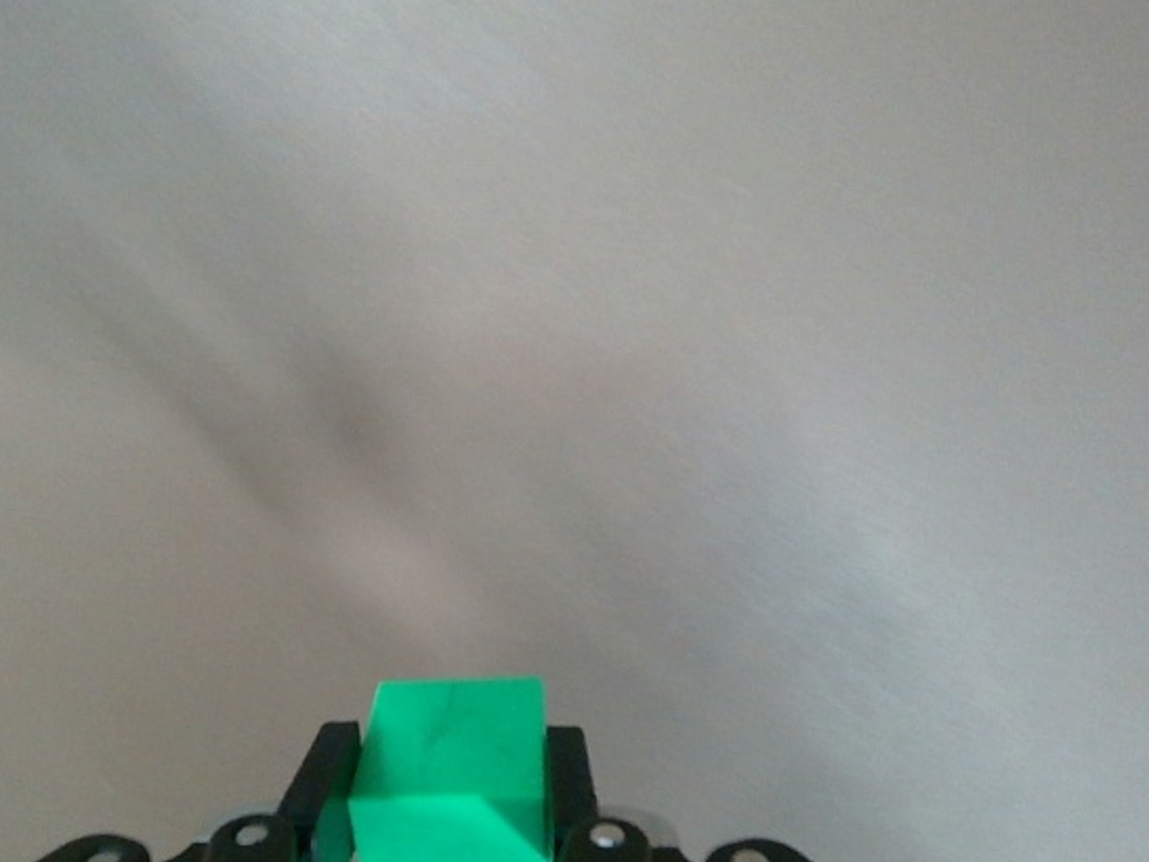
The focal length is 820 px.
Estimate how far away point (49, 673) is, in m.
0.260
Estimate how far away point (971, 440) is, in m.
0.225
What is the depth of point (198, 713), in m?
0.263
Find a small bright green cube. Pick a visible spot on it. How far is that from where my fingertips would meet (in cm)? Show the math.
Where the fingertips would meet: at (450, 806), depth ≈ 16.4 cm
Small bright green cube: at (450, 778), depth ≈ 13.6 cm
Forward = object depth - fingertip depth = 13.6 - 16.4 = -2.8 cm
Right of the fingertips ≈ 0.2 cm
Down from the fingertips ≈ -1.6 cm
Straight-line distance = sqrt(forward^2 + right^2 + down^2) = sqrt((-2.8)^2 + 0.2^2 + (-1.6)^2) = 3.2 cm
